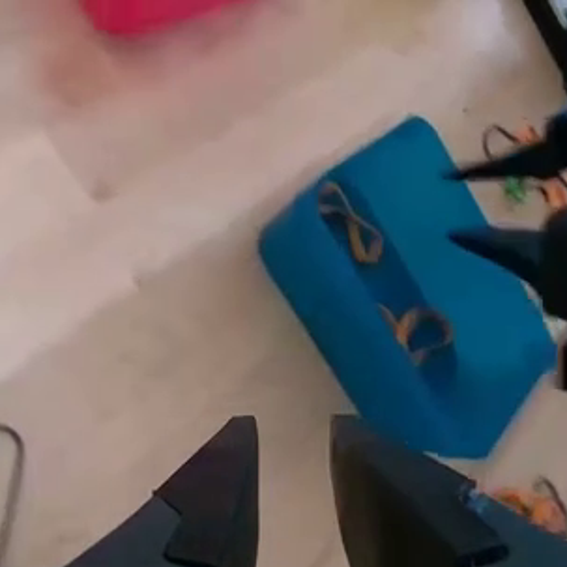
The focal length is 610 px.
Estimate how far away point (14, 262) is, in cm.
29.3
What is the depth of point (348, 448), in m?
0.090
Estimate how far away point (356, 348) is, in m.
0.350
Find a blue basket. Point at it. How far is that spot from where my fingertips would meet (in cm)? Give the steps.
Where the fingertips would meet: pixel (289, 449), depth: about 11.0 cm
Blue basket: pixel (493, 356), depth: about 42.4 cm
Ahead = object depth - fingertip depth = 42.4 - 11.0 = 31.4 cm
Right of the fingertips: about 17.2 cm
Down from the fingertips: about -1.0 cm
Total distance = sqrt(ahead^2 + right^2 + down^2) = sqrt(31.4^2 + 17.2^2 + (-1.0)^2) = 35.8 cm
